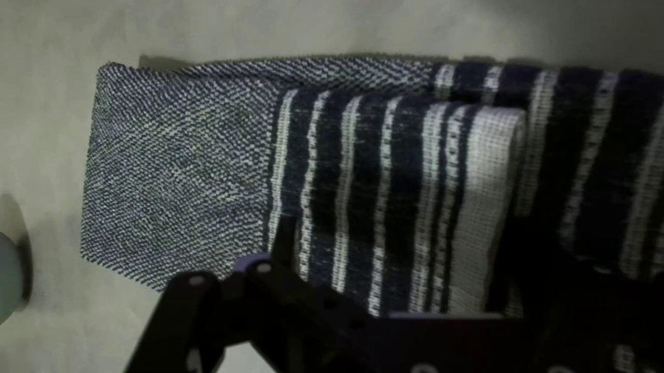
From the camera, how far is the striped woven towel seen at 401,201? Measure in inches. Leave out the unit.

6.6

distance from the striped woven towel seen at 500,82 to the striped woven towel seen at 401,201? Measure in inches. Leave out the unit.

2.5

